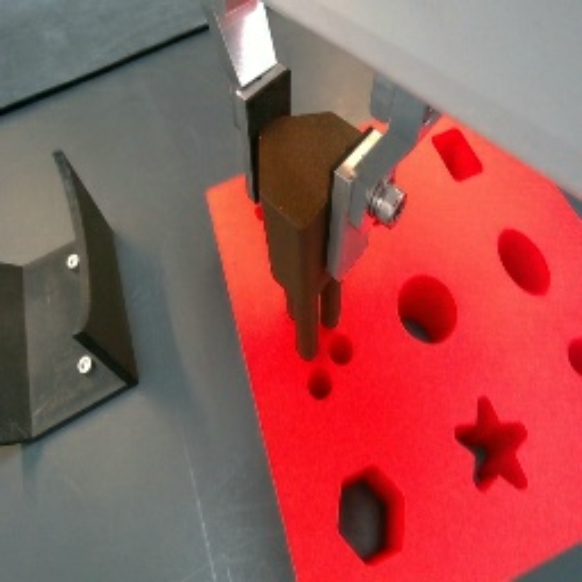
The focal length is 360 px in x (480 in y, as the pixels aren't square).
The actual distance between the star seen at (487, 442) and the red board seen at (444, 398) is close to 0.048 m.
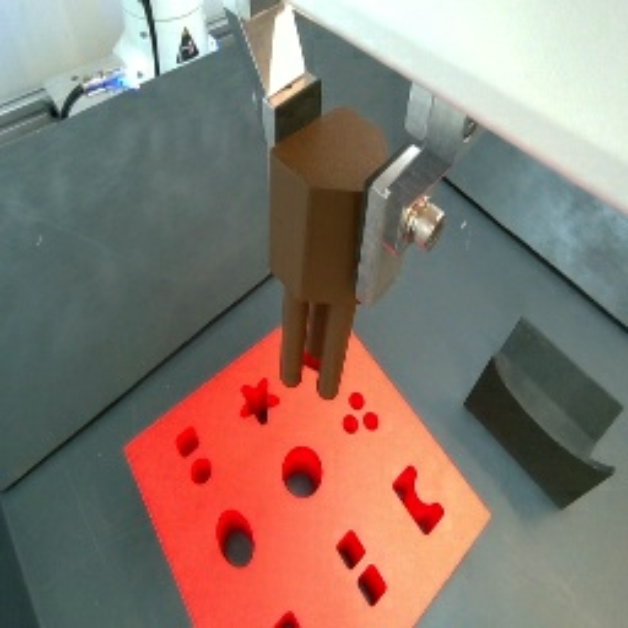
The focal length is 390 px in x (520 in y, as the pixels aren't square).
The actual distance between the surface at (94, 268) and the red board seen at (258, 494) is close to 0.238 m.
